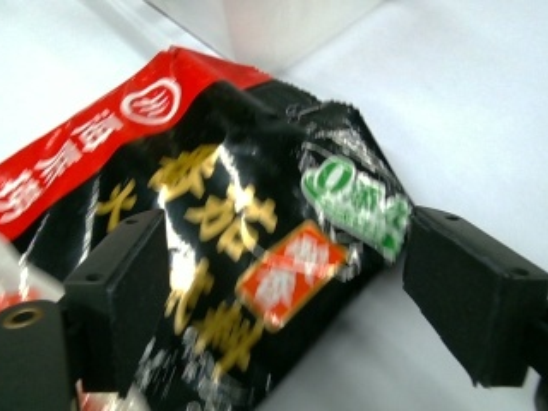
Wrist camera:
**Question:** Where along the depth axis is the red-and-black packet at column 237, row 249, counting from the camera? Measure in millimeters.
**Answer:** 117 mm, roughly.

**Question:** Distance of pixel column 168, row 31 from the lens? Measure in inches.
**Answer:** 9.3 in, roughly.

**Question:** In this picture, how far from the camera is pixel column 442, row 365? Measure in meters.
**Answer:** It's 0.126 m away.

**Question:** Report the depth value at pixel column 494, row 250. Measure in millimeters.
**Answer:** Somewhere near 76 mm.

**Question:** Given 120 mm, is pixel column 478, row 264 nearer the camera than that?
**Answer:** yes

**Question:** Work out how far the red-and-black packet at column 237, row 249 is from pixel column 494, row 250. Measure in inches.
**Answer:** Roughly 2.7 in.

